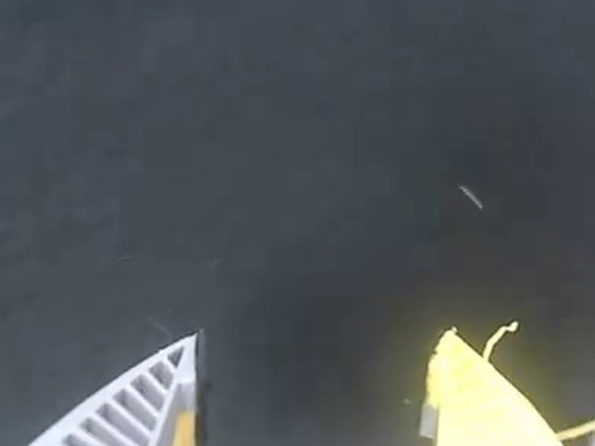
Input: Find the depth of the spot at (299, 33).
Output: About 0.208 m.
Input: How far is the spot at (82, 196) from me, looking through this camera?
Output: About 0.184 m.
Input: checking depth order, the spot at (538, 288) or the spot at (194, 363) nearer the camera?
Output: The spot at (194, 363).
